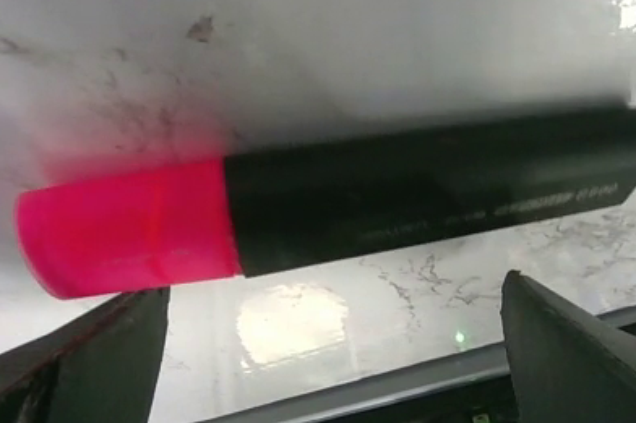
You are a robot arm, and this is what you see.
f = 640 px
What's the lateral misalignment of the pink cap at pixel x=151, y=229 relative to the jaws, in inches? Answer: 1.1 in left.
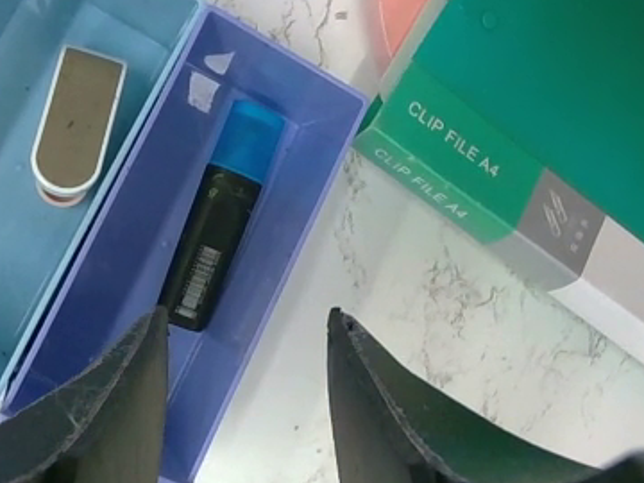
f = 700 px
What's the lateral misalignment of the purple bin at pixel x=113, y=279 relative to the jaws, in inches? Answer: 2.4 in left.
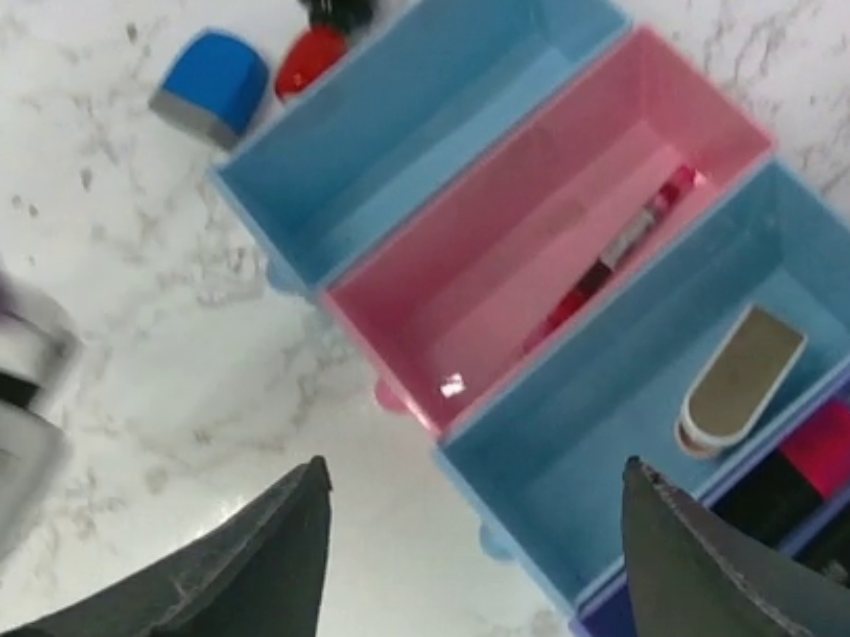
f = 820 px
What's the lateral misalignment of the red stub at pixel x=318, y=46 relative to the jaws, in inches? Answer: 3.0 in left.
